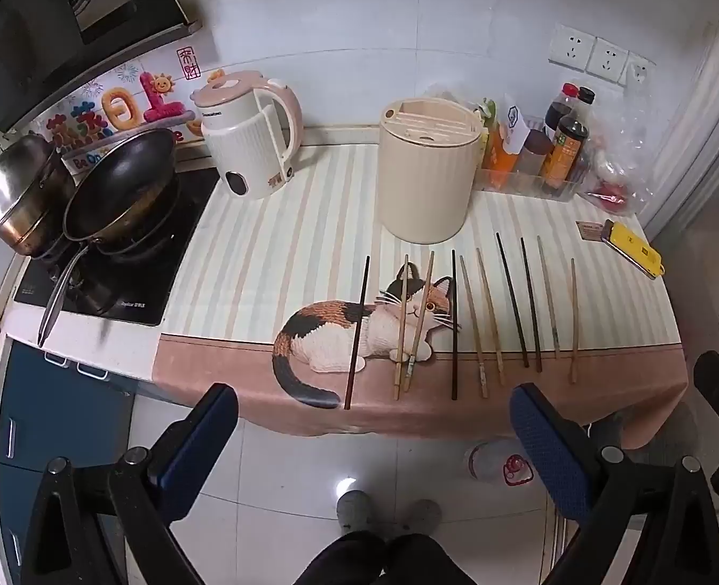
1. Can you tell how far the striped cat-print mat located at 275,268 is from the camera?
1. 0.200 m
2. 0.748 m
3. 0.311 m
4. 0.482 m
4
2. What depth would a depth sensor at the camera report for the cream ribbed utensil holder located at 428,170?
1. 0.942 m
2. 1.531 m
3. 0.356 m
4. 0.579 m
3
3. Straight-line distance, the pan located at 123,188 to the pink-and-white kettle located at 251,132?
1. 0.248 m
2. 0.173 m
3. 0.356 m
3
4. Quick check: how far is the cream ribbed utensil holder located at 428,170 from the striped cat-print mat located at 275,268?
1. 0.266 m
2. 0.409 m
1
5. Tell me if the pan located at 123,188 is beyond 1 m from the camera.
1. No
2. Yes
1
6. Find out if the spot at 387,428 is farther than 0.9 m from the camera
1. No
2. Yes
1
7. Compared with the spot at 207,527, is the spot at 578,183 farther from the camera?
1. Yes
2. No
2
